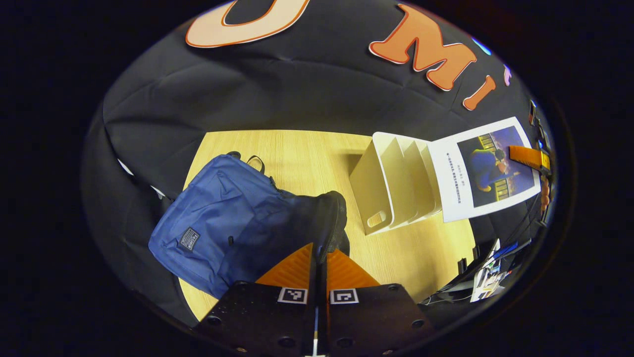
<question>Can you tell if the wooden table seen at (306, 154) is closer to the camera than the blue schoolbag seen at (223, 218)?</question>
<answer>No.</answer>
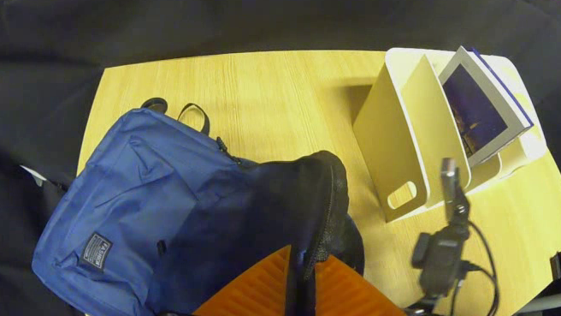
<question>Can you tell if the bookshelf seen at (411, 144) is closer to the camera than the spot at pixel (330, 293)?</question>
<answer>No.</answer>
